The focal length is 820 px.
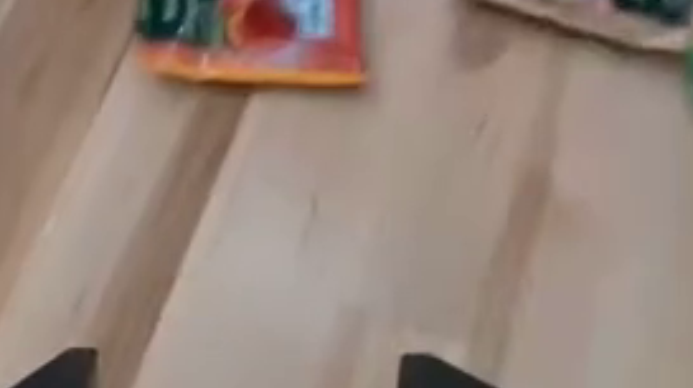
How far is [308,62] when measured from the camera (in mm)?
274

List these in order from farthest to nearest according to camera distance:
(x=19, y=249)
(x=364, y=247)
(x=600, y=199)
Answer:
1. (x=600, y=199)
2. (x=364, y=247)
3. (x=19, y=249)

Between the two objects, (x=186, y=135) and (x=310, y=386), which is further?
(x=186, y=135)

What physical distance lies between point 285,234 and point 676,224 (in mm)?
122

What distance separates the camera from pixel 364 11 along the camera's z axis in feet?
0.954

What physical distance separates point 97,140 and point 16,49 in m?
0.044

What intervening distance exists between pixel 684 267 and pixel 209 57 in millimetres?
161

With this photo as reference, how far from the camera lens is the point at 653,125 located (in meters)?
0.292

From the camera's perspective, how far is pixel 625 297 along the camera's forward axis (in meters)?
0.265

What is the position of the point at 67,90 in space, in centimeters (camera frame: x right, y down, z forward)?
(-9.1, -3.4, 25.9)

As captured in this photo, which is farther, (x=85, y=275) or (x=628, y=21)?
(x=628, y=21)

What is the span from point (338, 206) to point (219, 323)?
5.3 centimetres

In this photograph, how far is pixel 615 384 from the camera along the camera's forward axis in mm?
253

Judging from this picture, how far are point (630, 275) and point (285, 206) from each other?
0.349 ft

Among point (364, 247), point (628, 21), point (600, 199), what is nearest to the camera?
point (364, 247)

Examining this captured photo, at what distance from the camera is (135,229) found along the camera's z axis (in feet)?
0.800

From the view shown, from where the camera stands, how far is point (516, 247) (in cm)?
26.5

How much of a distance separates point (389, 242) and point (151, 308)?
0.075 m

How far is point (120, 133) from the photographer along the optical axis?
0.256 metres

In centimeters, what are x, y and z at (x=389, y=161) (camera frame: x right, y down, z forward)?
(1.2, -1.0, 26.9)

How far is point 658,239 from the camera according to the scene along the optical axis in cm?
27.5

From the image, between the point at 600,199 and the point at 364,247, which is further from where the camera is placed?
the point at 600,199

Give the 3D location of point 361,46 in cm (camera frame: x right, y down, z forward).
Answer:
(0.3, -4.8, 27.9)
